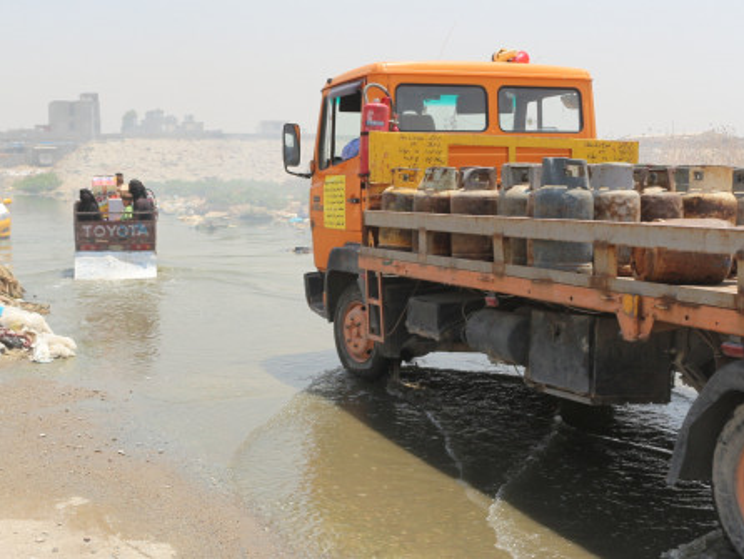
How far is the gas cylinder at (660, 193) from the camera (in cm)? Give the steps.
Opposite edges: (660, 165), (660, 221)
Real size ≈ 31.7 cm
Size in the image = 221 − 165 = 56 px
Focal length ≈ 910 px
Depth = focal length × real size ÷ size in the image = 910 × 31.7 ÷ 56 = 515.1 cm
